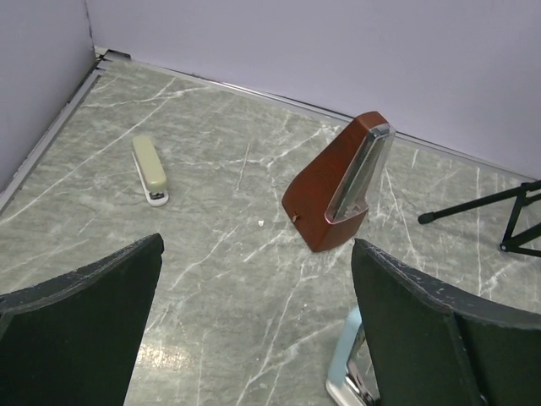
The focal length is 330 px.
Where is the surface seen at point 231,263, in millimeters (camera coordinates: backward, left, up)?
(-454, 52, -80)

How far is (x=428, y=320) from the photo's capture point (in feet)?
0.247

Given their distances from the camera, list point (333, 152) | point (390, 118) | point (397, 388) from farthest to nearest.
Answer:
point (390, 118)
point (333, 152)
point (397, 388)

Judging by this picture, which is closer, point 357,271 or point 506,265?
point 357,271

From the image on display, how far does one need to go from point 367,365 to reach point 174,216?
0.326m

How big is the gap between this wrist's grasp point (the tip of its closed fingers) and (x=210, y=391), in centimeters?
29.4

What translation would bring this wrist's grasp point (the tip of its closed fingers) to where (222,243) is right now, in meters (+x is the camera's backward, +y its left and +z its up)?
(-0.318, 0.060, -0.036)

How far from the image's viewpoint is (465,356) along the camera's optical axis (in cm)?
6.1

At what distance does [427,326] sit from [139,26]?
2.231 ft

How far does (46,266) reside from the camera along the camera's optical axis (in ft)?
1.287

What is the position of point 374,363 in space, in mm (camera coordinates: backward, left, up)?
(-114, -37, -55)

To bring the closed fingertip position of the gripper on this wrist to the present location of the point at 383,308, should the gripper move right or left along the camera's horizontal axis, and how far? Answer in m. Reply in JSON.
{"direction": "right", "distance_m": 0.043}

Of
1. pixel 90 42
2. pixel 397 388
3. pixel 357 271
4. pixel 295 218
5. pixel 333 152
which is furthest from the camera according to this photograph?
pixel 90 42

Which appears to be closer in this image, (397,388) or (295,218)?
(397,388)

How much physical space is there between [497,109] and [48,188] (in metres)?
0.795

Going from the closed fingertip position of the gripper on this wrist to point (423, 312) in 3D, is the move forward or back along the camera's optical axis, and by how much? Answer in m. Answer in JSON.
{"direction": "back", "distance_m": 0.071}

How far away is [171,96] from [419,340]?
0.605 m

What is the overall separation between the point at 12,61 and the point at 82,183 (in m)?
0.176

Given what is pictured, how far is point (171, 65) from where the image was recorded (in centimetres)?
64.8

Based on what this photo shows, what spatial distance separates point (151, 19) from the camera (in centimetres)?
57.9

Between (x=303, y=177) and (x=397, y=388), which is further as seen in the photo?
(x=303, y=177)

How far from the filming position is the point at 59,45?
20.39 inches

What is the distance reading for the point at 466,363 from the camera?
0.061 metres

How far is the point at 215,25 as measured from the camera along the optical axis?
1.889 ft

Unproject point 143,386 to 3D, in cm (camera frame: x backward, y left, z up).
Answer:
(-35.3, 13.6, -19.6)

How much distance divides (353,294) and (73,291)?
440 millimetres

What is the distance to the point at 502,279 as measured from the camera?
22.13 inches
